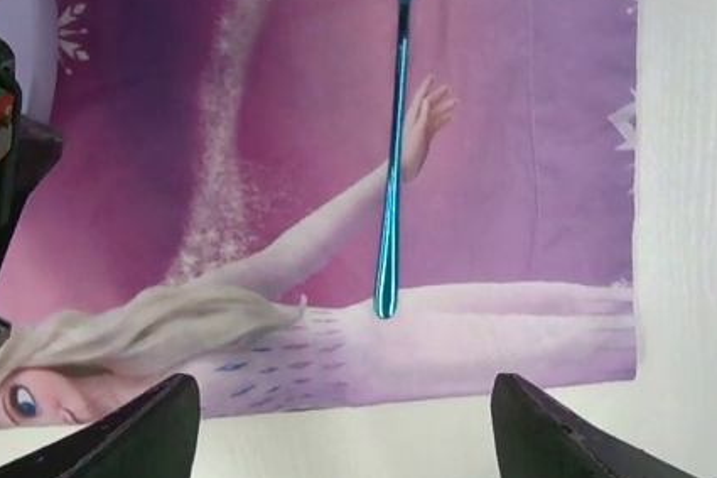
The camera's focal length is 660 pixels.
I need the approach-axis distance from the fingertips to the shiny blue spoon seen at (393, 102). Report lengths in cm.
About 18 centimeters, forward only.
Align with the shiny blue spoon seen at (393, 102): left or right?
Right, as far as I can tell.
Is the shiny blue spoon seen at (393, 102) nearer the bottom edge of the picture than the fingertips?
No.
